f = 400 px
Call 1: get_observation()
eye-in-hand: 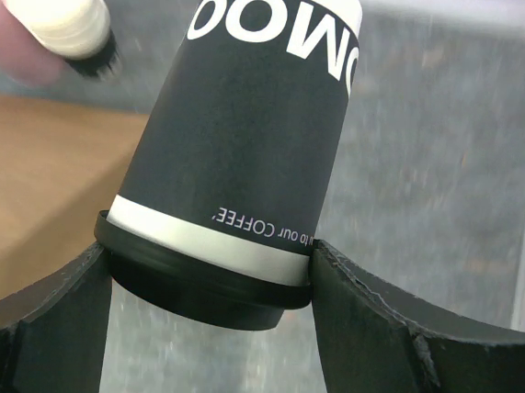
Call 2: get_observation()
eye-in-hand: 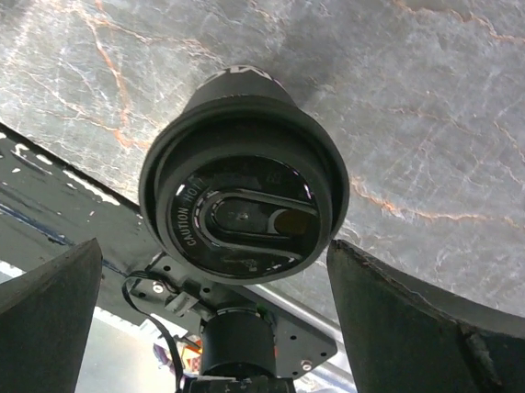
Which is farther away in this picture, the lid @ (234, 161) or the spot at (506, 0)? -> the spot at (506, 0)
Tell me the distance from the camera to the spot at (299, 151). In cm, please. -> around 14.7 centimeters
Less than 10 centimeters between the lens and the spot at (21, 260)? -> no
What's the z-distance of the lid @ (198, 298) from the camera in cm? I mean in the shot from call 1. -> around 11.8 centimeters
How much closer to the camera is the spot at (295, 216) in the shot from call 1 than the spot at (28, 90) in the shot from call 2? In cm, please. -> 11.3 centimeters
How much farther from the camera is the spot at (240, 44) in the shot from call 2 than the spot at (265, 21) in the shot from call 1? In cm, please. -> 11.0 centimeters
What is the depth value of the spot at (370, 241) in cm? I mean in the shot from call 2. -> around 32.9 centimeters
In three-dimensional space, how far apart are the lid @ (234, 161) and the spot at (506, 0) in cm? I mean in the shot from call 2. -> around 19.9 centimeters
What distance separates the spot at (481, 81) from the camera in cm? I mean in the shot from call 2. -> around 26.4 centimeters
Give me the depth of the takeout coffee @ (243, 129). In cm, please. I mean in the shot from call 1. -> around 12.3 centimeters
